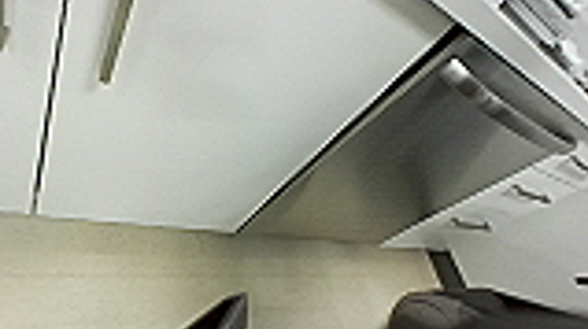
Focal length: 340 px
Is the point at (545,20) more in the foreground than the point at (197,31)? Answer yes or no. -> no
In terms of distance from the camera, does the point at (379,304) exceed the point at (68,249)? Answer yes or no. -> yes
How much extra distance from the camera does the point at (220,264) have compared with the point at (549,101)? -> 0.292 meters
